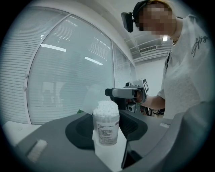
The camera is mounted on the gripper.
Please tell me the depth of the container at column 106, row 125 as seen from the camera. Measure in meters. Tell me briefly. Estimated at 0.06 meters.
Looking at this photo, what's the depth of the spot at pixel column 109, row 77? Measure in meters. Tell me briefly. It's about 0.80 meters away.
How far is the container at column 106, row 125 located from the spot at pixel column 109, row 77? Measure in meters. Tell me briefly. Approximately 0.77 meters.
